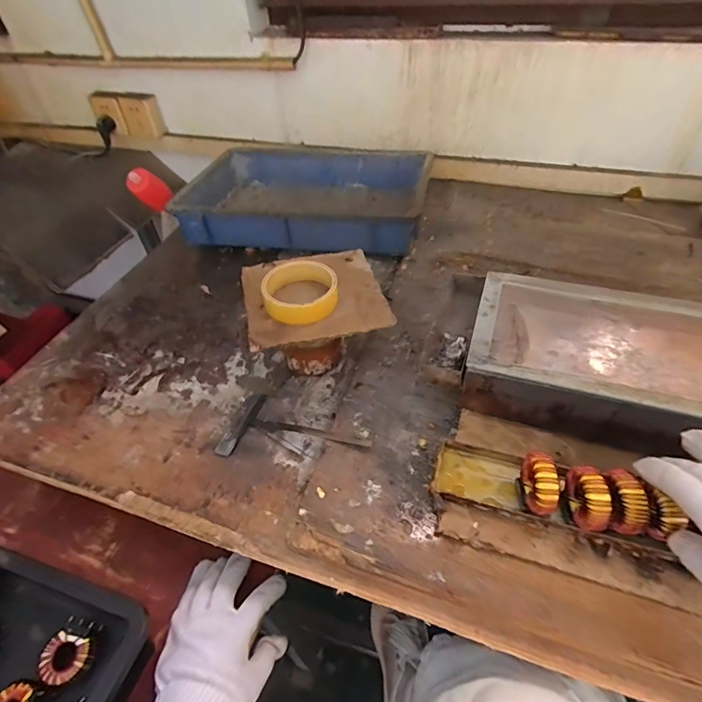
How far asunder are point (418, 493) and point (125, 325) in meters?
0.515

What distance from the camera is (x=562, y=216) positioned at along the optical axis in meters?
0.819

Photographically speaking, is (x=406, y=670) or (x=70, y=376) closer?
(x=70, y=376)

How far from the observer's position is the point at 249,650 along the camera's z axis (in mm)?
444

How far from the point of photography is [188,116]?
102.7cm

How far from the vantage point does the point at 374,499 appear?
1.415 feet

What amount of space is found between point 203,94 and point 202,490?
87.3cm

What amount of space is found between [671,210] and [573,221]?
187 millimetres

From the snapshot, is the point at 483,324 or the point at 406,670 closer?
the point at 483,324

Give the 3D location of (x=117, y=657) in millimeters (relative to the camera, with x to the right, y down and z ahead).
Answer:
(-210, 276, 387)

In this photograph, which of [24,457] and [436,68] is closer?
[24,457]

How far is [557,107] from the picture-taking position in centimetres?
78.4

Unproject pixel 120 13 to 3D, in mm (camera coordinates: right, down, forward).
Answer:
(-521, -763, 971)

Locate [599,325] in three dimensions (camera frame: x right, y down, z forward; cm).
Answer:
(26.8, -2.7, 46.3)

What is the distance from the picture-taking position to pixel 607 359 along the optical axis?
0.428 m

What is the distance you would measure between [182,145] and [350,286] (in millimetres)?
840

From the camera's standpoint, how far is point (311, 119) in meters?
0.936

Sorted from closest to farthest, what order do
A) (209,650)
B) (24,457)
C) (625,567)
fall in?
(625,567)
(209,650)
(24,457)

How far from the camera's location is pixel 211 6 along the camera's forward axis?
100.1cm

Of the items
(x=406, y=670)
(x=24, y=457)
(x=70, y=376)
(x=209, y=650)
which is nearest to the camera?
(x=209, y=650)

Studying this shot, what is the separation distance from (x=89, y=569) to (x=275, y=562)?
26.6cm

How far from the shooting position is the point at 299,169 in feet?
3.021

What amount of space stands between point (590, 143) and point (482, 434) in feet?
2.175
